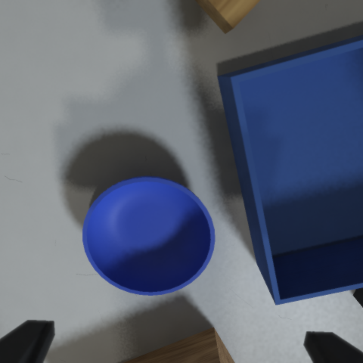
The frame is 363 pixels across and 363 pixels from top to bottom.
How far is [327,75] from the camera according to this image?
8.35 inches

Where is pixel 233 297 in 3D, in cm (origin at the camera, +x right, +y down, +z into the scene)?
(4.3, 9.6, 26.9)

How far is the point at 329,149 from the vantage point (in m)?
0.228

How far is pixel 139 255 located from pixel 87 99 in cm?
12.1

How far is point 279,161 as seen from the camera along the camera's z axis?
0.229 metres

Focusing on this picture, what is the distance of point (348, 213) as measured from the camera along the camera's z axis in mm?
244

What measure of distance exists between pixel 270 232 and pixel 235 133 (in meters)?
0.091

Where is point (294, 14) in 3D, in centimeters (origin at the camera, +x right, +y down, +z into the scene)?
(6.9, -10.3, 20.2)

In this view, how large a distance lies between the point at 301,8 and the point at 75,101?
0.154 meters

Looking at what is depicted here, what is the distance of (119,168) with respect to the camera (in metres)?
0.230

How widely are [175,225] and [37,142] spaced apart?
0.116 meters

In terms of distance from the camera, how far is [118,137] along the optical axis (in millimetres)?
222

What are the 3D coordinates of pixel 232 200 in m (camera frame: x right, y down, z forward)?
(0.038, 0.014, 0.241)

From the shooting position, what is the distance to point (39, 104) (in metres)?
0.213

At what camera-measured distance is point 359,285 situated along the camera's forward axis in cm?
21.0

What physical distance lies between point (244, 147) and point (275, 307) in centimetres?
16.2

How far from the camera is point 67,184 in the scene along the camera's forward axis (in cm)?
23.2
